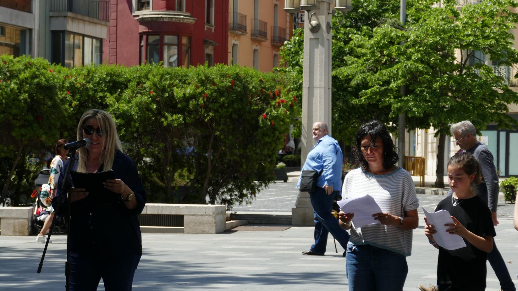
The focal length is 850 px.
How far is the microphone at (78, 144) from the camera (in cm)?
519.5
